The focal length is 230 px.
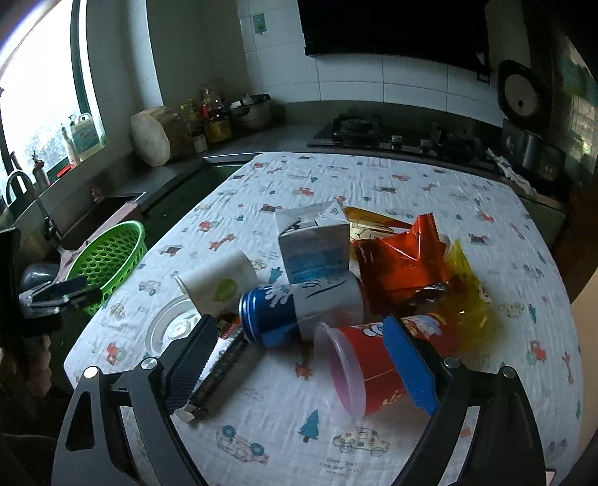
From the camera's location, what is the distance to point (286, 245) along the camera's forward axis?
0.650ft

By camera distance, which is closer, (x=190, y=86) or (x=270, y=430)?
(x=270, y=430)

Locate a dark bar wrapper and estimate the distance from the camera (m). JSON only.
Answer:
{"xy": [221, 370], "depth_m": 0.198}

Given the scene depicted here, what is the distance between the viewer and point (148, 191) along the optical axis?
68.9 cm

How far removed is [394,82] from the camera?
2.639 feet

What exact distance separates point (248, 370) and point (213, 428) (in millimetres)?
75

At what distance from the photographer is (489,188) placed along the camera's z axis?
42.1cm

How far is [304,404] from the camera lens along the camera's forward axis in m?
0.181

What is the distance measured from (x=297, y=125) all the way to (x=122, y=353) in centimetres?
119.7

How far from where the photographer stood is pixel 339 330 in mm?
154

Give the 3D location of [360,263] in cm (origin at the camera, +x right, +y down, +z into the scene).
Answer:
(6.6, 0.9, 24.0)

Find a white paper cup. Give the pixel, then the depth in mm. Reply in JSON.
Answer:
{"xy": [221, 280], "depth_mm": 238}

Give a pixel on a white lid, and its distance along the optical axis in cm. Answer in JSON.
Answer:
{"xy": [170, 329], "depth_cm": 25.1}

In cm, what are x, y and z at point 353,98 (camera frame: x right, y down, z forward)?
(28.0, -78.9, 94.0)

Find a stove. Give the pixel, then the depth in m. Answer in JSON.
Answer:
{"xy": [359, 131], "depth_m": 0.792}

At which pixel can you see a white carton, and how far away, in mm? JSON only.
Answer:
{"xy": [314, 247], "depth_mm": 204}

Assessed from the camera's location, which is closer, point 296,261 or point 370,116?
point 296,261

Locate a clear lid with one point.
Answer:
(357,381)

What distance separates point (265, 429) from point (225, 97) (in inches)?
59.69

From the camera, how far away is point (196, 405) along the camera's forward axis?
0.173m

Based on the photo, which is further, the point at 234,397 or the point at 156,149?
the point at 156,149

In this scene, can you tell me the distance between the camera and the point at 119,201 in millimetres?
740

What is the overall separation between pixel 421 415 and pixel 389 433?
35 millimetres
